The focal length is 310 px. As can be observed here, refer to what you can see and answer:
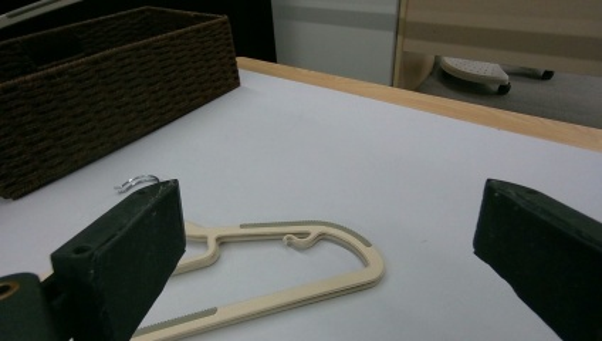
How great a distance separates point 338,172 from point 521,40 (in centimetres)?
124.3

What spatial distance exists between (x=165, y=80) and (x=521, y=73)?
2119mm

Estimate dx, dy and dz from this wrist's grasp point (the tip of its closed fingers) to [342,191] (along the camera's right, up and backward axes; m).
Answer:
(0.036, -0.016, -0.216)

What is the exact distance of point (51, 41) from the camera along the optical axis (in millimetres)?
538

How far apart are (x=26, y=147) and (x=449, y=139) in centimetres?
50.3

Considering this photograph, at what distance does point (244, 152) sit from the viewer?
40.3 cm

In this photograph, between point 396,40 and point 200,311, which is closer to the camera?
point 200,311

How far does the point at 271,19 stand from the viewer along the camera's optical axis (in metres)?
1.545

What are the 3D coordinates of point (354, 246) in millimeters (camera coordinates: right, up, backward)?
(47, -66, -268)

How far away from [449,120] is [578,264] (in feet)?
1.288

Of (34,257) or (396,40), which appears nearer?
(34,257)

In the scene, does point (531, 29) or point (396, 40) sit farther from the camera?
point (396, 40)

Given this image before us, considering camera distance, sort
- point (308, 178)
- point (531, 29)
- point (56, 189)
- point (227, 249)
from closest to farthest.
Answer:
1. point (227, 249)
2. point (308, 178)
3. point (56, 189)
4. point (531, 29)

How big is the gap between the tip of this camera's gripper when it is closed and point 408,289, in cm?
16.8

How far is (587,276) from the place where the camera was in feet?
0.203

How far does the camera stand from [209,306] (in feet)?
0.789

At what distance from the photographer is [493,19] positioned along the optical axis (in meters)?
1.185

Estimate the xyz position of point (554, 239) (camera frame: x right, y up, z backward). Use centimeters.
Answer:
(5.6, -1.5, -6.7)

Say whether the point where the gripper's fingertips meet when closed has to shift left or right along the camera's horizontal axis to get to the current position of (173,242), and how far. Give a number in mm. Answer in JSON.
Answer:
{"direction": "left", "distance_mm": 43}

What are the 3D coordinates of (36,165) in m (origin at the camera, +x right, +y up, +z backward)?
(-0.316, 0.005, -0.366)

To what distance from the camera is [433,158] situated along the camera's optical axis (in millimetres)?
356

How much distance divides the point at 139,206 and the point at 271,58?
168.7cm

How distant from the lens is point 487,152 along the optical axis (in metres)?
0.356

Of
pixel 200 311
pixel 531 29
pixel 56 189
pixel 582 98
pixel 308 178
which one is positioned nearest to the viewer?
pixel 200 311

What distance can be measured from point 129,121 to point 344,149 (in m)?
0.299

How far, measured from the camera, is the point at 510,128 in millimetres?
421

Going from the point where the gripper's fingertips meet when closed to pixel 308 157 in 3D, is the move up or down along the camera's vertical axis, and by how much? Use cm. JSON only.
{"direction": "up", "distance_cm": 2.3}
